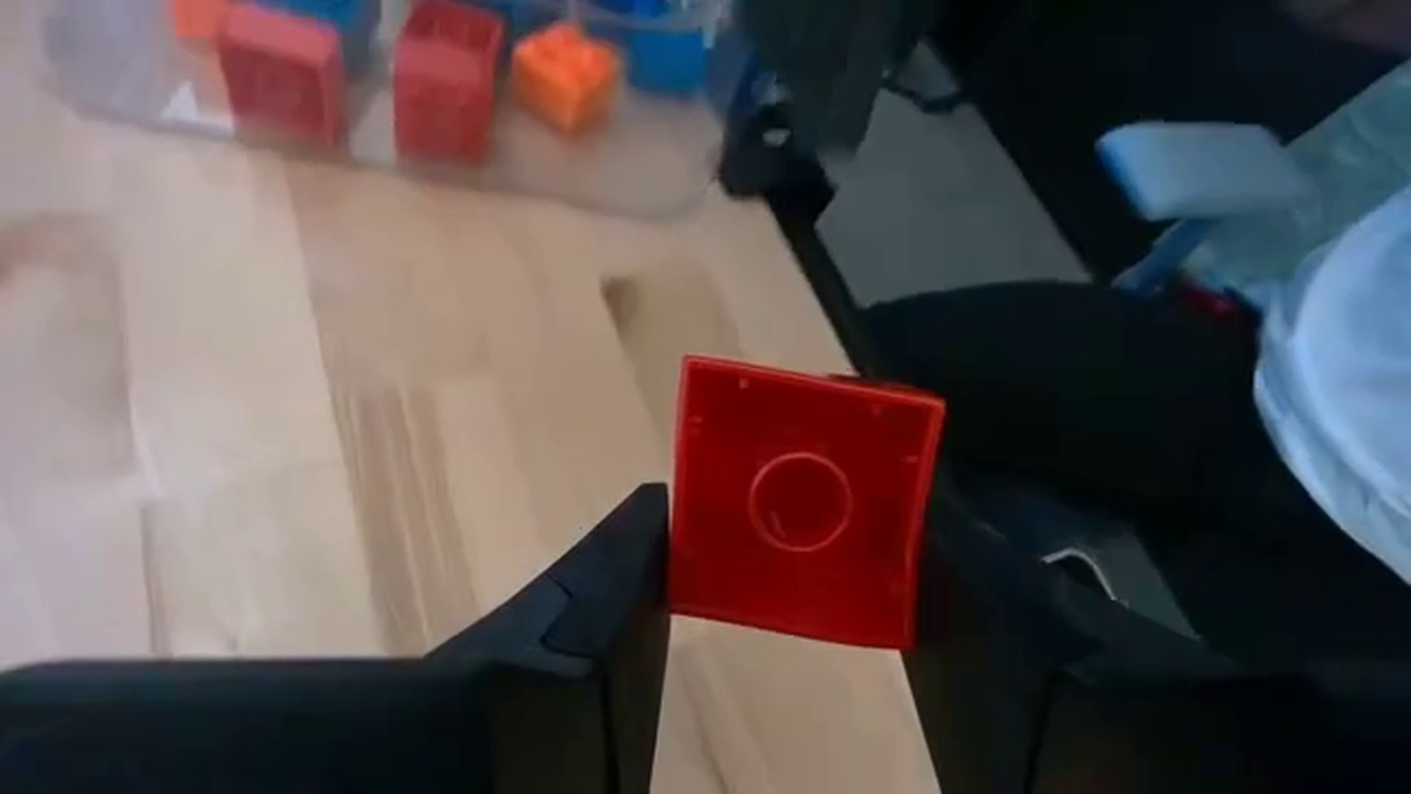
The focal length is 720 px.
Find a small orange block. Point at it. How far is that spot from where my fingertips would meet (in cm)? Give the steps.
Where the fingertips would meet: pixel (777, 529), depth ≈ 11.0 cm
Small orange block: pixel (565, 73), depth ≈ 28.9 cm
Forward = object depth - fingertip depth = 28.9 - 11.0 = 17.9 cm
Right of the fingertips ≈ -7.0 cm
Down from the fingertips ≈ -15.3 cm
Total distance = √(forward² + right² + down²) = √(17.9² + (-7.0)² + (-15.3)²) = 24.6 cm
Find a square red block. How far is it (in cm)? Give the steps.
Location: (453, 34)
Opposite edges: (395, 73), (493, 86)
Size in the image = √((493 - 395)² + (86 - 73)²) = 99 px
True size ≈ 3.4 cm
Distance from the camera = focal length × true size / size in the image = 720 × 3.4 / 99 = 24.7 cm
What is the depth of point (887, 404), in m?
0.086
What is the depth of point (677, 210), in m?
0.299
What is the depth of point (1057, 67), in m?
1.776
